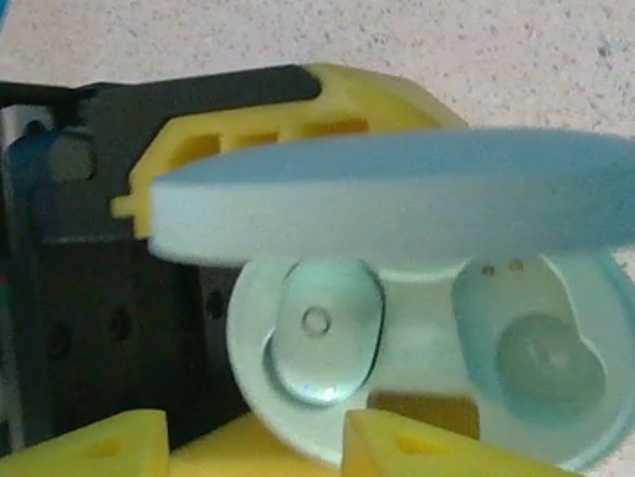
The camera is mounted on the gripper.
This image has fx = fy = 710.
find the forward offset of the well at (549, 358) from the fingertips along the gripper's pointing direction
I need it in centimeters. That'd be 0.8 cm.
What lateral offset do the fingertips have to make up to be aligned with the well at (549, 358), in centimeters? Should be 4.0 cm right.
